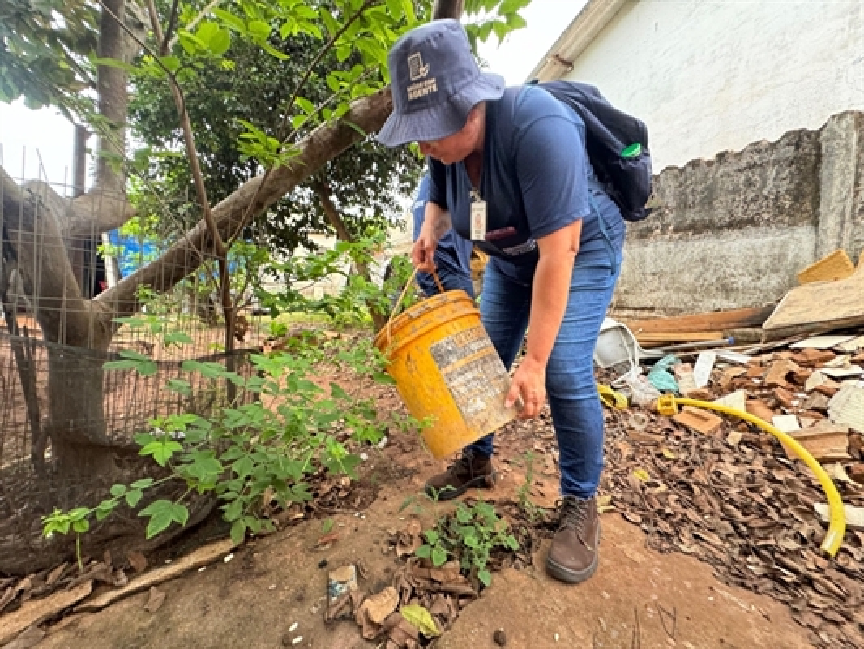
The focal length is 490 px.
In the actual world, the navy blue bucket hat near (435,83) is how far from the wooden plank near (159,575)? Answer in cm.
It comes to 142.3 centimetres.

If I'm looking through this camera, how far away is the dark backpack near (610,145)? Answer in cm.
Around 119.7 centimetres.

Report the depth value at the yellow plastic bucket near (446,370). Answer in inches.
I'd say 46.7 inches.

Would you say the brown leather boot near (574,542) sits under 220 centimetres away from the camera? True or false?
True

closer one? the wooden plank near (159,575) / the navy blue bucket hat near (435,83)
It looks like the navy blue bucket hat is nearer.

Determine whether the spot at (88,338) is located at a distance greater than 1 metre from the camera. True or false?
True

